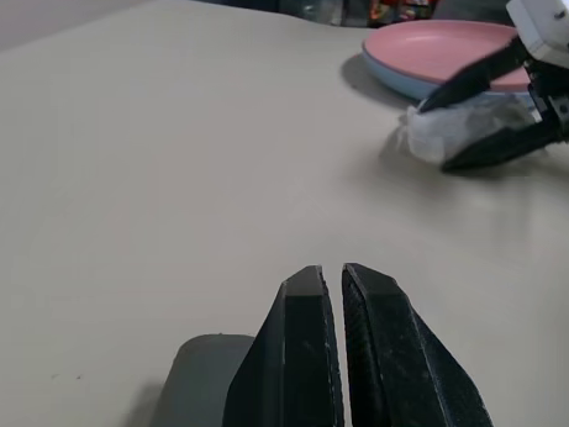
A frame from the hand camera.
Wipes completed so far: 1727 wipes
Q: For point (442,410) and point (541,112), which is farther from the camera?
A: point (541,112)
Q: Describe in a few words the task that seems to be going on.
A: Wiping a table with a white cloth or tissue
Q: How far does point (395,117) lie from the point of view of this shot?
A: 39.4 cm
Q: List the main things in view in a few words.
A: Two robot grippers, crumpled white material, pink and blue plates, pale tabletop
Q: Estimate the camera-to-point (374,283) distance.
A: 8.2 cm
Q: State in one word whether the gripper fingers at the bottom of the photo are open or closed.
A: Closed
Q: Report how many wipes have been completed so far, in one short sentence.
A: 1727 wipes have been completed so far.
